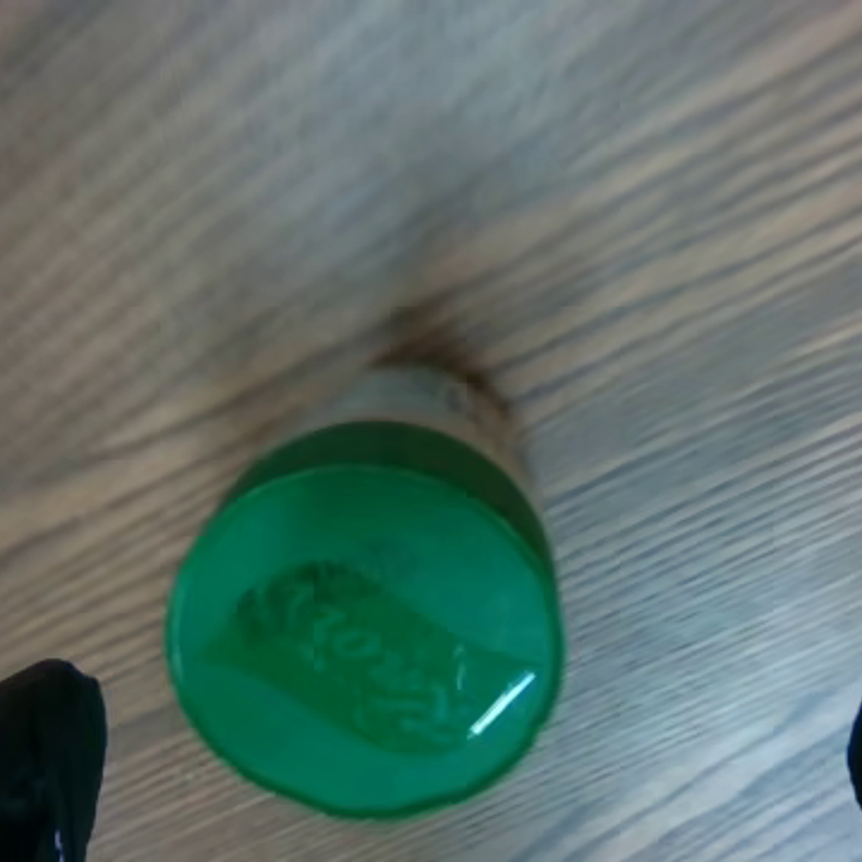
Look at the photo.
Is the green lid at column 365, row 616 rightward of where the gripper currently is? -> No
